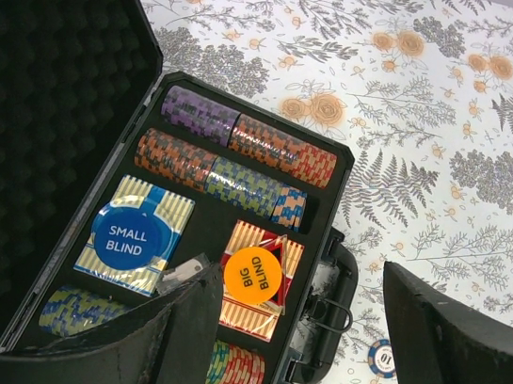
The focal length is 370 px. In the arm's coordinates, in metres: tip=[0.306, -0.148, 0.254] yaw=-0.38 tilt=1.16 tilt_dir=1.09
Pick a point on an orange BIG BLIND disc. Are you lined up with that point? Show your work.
Orange BIG BLIND disc: pixel (256, 271)
Where the gripper would land if lowered straight down: (256, 305)
Offset right in the image: about -0.001 m
Offset up in the image: about 0.029 m
Image right, in the arm's axes = (cos(yaw), sin(yaw)) = (cos(-0.38), sin(-0.38)) = (0.929, -0.371)
Image up, in the arm's axes = (-sin(yaw), cos(yaw)) = (0.371, 0.929)
Move = offset right * image right + offset up * image up = -0.001 * (0.929, -0.371) + 0.029 * (0.371, 0.929) = (0.010, 0.027) m
Goal = tip + move = (0.306, -0.148) + (0.010, 0.027) = (0.316, -0.121) m
Distance to move = sqrt(0.010^2 + 0.027^2) = 0.029 m
Lined up (within 0.02 m)? 0.029 >= 0.02, so no
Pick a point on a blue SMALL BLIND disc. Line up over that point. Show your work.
Blue SMALL BLIND disc: pixel (133, 243)
Where the gripper would land if lowered straight down: (256, 305)
Offset right in the image: about -0.101 m
Offset up in the image: about 0.048 m
Image right, in the arm's axes = (cos(yaw), sin(yaw)) = (cos(-0.38), sin(-0.38)) = (0.929, -0.371)
Image up, in the arm's axes = (-sin(yaw), cos(yaw)) = (0.371, 0.929)
Move = offset right * image right + offset up * image up = -0.101 * (0.929, -0.371) + 0.048 * (0.371, 0.929) = (-0.076, 0.082) m
Goal = tip + move = (0.306, -0.148) + (-0.076, 0.082) = (0.230, -0.066) m
Distance to move = sqrt((-0.076)^2 + 0.082^2) = 0.112 m
Already lined up (within 0.02 m)? 0.112 >= 0.02, so no
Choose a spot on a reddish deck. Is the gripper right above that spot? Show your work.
Reddish deck: pixel (247, 315)
Where the gripper would land if lowered straight down: (256, 305)
Offset right in the image: about -0.006 m
Offset up in the image: about -0.007 m
Image right, in the arm's axes = (cos(yaw), sin(yaw)) = (cos(-0.38), sin(-0.38)) = (0.929, -0.371)
Image up, in the arm's axes = (-sin(yaw), cos(yaw)) = (0.371, 0.929)
Move = offset right * image right + offset up * image up = -0.006 * (0.929, -0.371) + (-0.007) * (0.371, 0.929) = (-0.008, -0.004) m
Goal = tip + move = (0.306, -0.148) + (-0.008, -0.004) = (0.298, -0.152) m
Distance to move = sqrt((-0.008)^2 + (-0.004)^2) = 0.009 m
Lined up (within 0.02 m)? 0.009 < 0.02, so yes
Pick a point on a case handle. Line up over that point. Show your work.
Case handle: pixel (329, 303)
Where the gripper would land if lowered straight down: (256, 305)
Offset right in the image: about 0.081 m
Offset up in the image: about 0.008 m
Image right, in the arm's axes = (cos(yaw), sin(yaw)) = (cos(-0.38), sin(-0.38)) = (0.929, -0.371)
Image up, in the arm's axes = (-sin(yaw), cos(yaw)) = (0.371, 0.929)
Move = offset right * image right + offset up * image up = 0.081 * (0.929, -0.371) + 0.008 * (0.371, 0.929) = (0.078, -0.023) m
Goal = tip + move = (0.306, -0.148) + (0.078, -0.023) = (0.384, -0.171) m
Distance to move = sqrt(0.078^2 + (-0.023)^2) = 0.081 m
Already lined up (within 0.02 m)? 0.081 >= 0.02, so no
